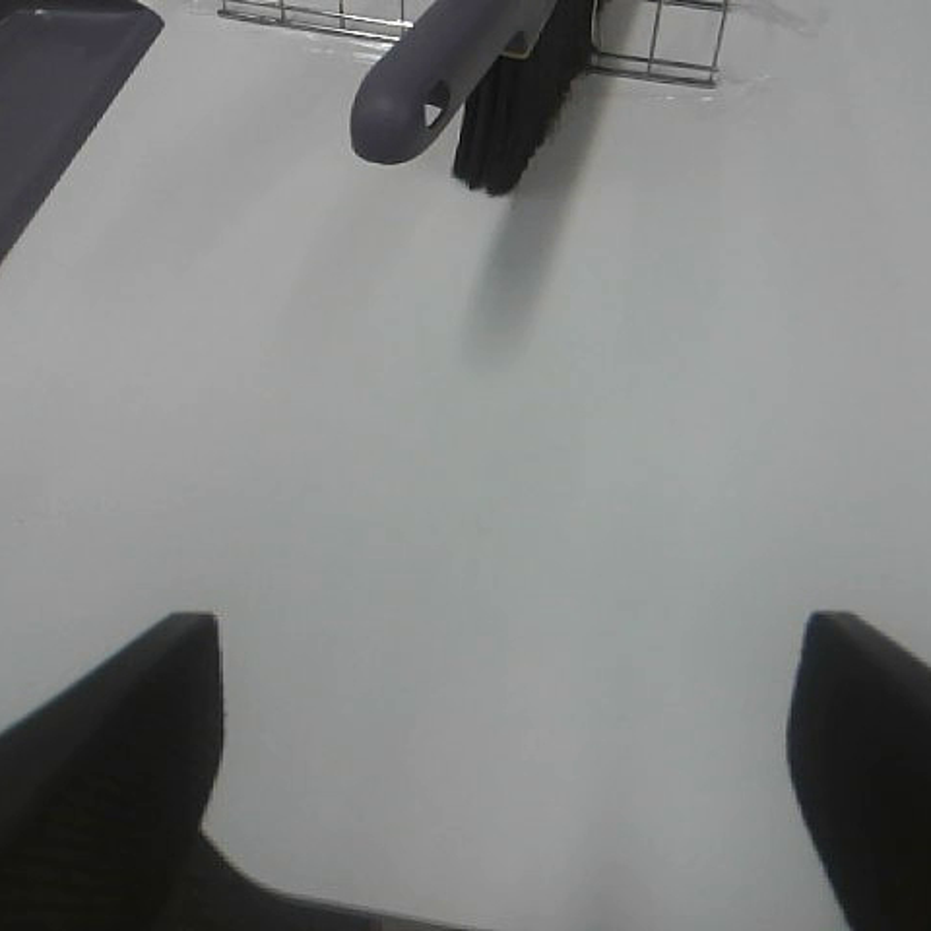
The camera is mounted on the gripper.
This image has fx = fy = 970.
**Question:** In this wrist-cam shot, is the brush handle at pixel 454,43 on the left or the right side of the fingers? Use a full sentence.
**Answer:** To reach the brush handle at pixel 454,43, the hand has to go left.

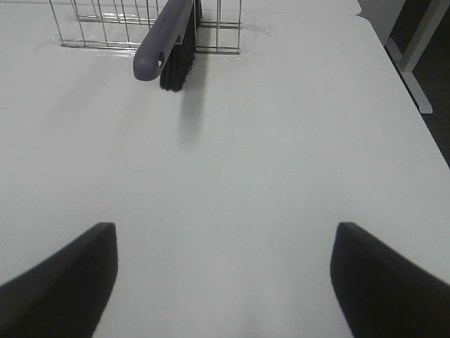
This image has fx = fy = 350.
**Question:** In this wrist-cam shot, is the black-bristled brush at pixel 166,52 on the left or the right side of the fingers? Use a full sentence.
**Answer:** To reach the black-bristled brush at pixel 166,52, the hand has to go left.

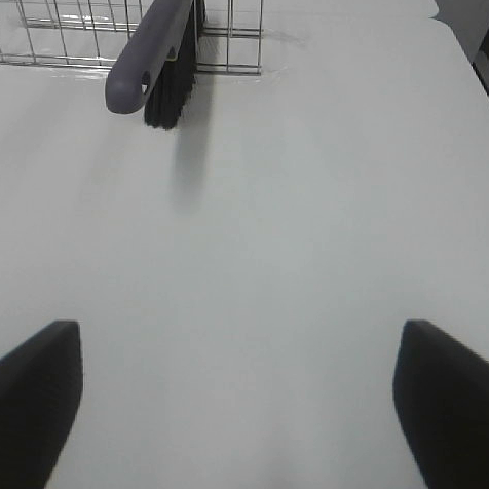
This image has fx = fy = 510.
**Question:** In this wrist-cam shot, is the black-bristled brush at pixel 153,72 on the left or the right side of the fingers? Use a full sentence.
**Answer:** To reach the black-bristled brush at pixel 153,72, the hand has to go left.

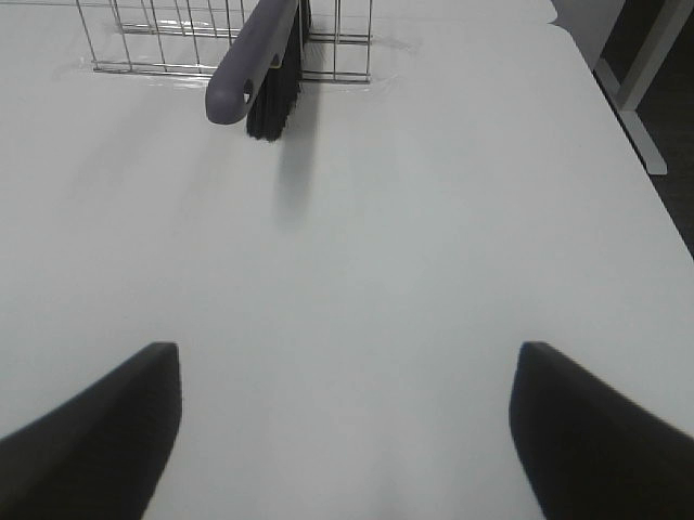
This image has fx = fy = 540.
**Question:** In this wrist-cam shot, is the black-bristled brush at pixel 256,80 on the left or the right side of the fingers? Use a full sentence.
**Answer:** To reach the black-bristled brush at pixel 256,80, the hand has to go left.

